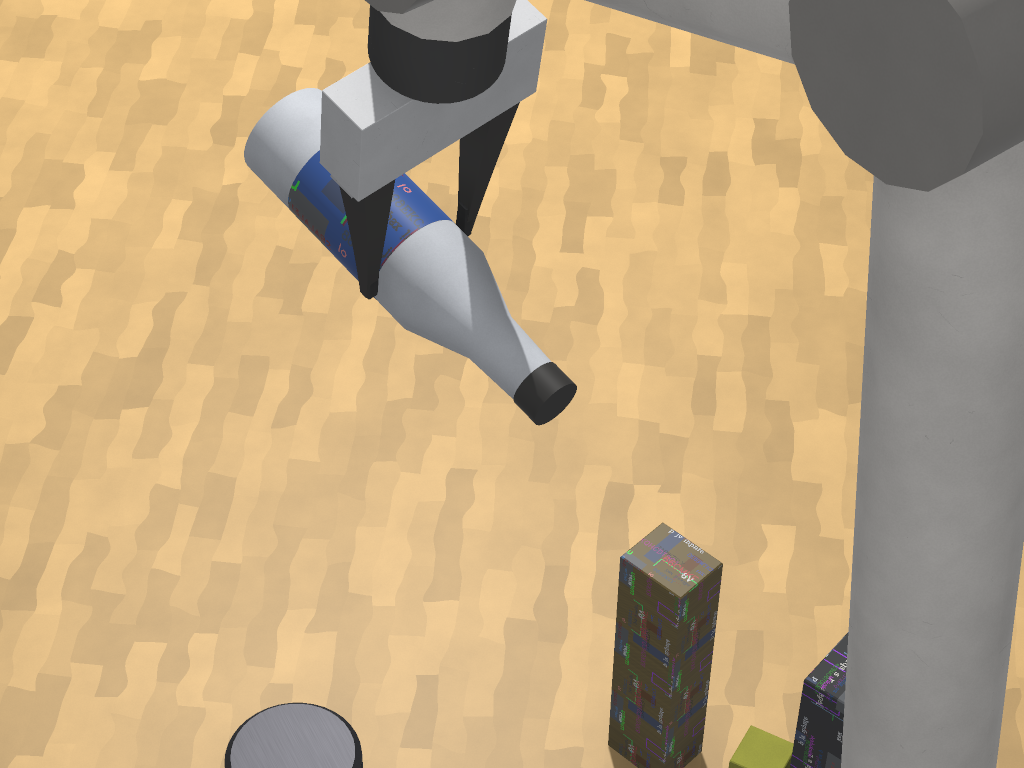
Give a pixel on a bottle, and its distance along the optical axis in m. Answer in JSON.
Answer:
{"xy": [413, 260], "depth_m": 1.196}

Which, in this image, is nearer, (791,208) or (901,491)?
(901,491)

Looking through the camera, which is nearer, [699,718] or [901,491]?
[901,491]

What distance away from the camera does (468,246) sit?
1.21 m

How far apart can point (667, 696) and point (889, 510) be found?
1.542 ft

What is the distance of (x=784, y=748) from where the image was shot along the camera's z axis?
54.95 inches

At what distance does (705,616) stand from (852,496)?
302 millimetres

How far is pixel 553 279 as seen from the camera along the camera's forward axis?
1755 mm

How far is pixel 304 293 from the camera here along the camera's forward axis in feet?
5.71

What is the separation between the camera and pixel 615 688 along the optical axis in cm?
139.0

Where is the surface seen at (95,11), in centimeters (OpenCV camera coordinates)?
(-37.3, -33.3, 200.6)

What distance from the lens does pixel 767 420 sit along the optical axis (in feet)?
5.40

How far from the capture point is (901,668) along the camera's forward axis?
0.95 m

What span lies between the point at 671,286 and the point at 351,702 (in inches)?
18.37

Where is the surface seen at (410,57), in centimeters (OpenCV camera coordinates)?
(-4.7, -15.1, 103.8)

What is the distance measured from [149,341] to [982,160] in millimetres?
1039

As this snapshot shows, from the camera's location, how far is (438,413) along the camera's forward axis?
1.65 metres

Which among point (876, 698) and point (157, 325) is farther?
point (157, 325)
